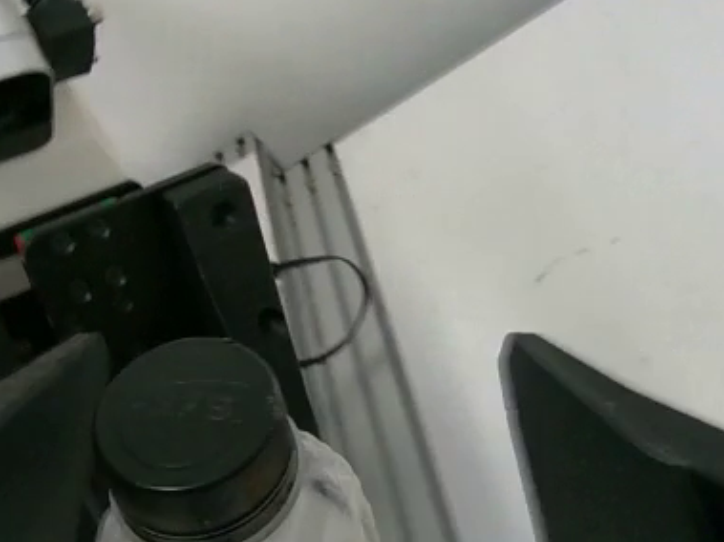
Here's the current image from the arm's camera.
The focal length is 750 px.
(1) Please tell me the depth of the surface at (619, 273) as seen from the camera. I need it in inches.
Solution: Its depth is about 20 inches.
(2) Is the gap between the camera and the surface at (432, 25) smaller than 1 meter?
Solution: yes
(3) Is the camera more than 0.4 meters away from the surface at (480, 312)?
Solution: yes
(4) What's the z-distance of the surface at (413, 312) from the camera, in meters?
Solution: Roughly 0.57 meters from the viewpoint.
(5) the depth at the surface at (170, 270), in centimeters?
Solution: Close to 21 centimeters.
